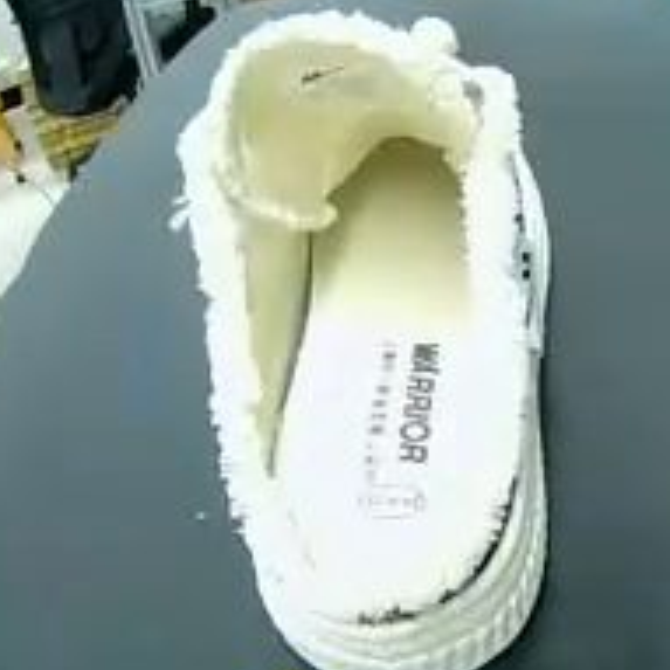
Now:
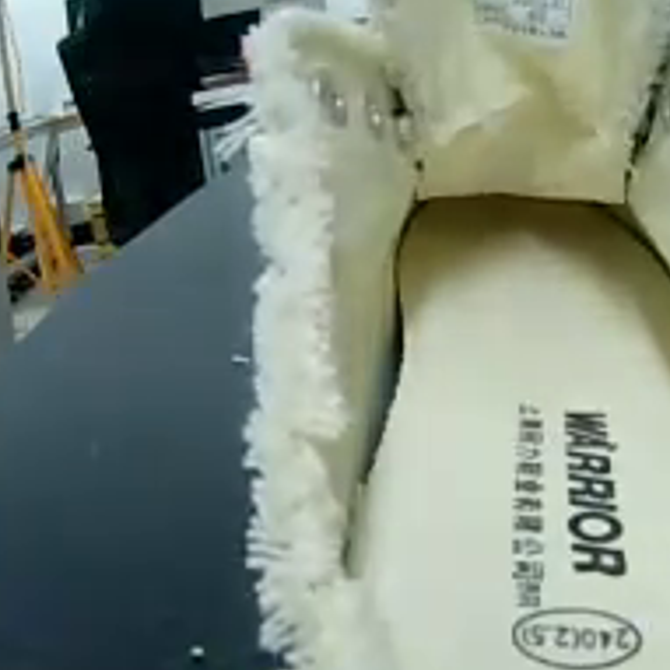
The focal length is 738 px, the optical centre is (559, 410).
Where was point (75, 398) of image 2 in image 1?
[73, 334]
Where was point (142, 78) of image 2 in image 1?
out of view
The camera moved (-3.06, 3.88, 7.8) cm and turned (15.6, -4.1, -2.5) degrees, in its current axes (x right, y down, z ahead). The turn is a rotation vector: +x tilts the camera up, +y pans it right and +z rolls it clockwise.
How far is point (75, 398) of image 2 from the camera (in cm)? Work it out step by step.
Match in image 1: (73, 334)
Lens distortion: too large to triangulate
Depth ~ 21.4 cm
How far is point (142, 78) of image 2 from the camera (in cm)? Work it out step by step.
Match in image 1: out of view, so can't triangulate
Depth ~ 161.9 cm
